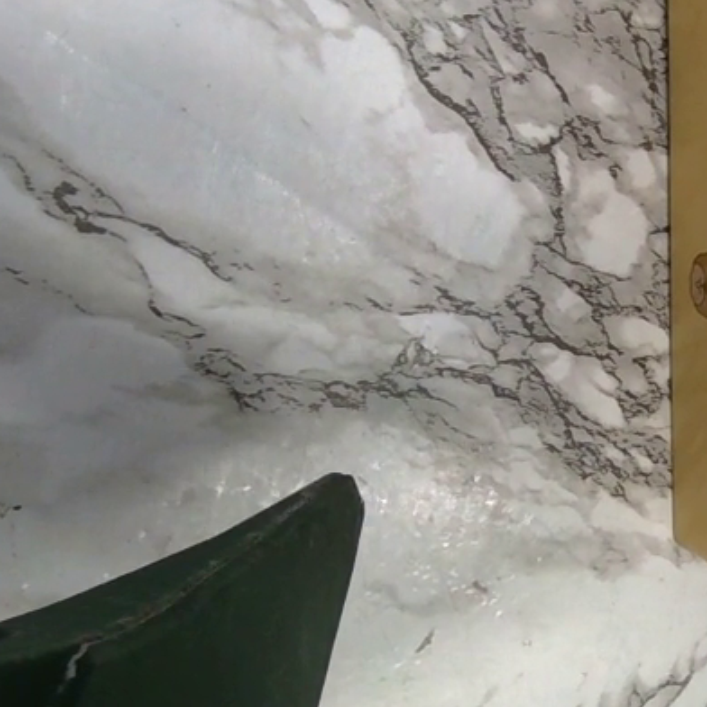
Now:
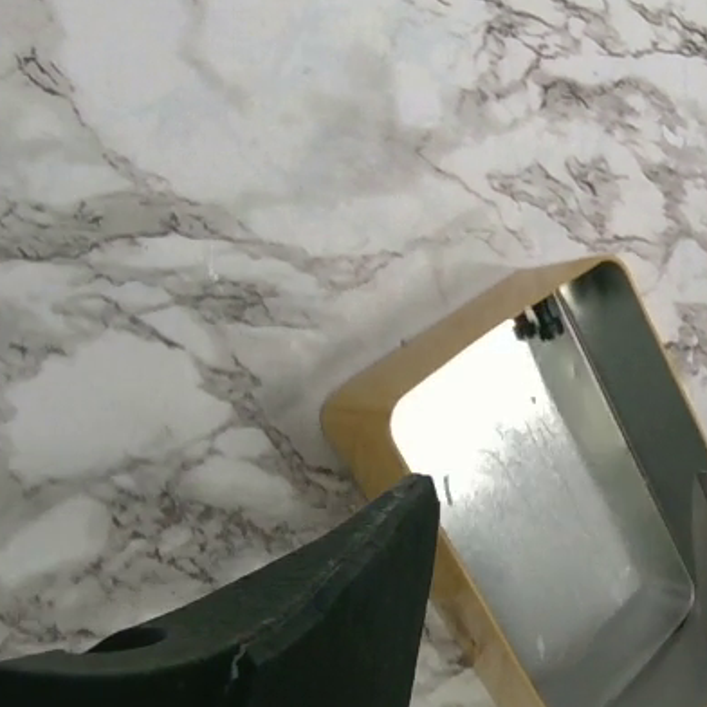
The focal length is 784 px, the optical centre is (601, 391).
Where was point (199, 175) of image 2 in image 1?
out of view
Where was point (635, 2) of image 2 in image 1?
out of view
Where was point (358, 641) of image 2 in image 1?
on the gripper
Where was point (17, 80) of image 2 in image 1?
out of view
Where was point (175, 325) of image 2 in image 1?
out of view
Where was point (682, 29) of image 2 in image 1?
out of view
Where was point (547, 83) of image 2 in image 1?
out of view
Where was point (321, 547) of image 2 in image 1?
on the gripper
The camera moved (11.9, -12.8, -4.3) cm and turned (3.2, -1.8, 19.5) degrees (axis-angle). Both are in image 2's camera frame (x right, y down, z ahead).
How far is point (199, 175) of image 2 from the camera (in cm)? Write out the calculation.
Same point in image 1: out of view, so can't triangulate
Depth ≈ 24.3 cm
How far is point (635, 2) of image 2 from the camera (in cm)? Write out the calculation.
Same point in image 1: out of view, so can't triangulate
Depth ≈ 36.4 cm
